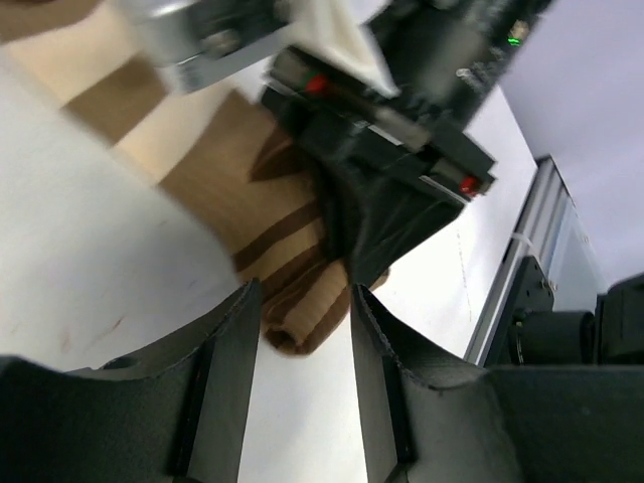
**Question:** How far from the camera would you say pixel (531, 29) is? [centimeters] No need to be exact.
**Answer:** 15 cm.

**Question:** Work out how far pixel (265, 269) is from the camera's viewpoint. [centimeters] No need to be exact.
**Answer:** 20 cm.

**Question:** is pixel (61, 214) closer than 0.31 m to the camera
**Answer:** Yes.

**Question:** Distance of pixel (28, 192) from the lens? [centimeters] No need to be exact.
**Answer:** 15 cm.

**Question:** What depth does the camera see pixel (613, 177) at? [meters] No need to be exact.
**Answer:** 0.52 m.

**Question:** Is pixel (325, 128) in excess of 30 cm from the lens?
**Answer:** No.

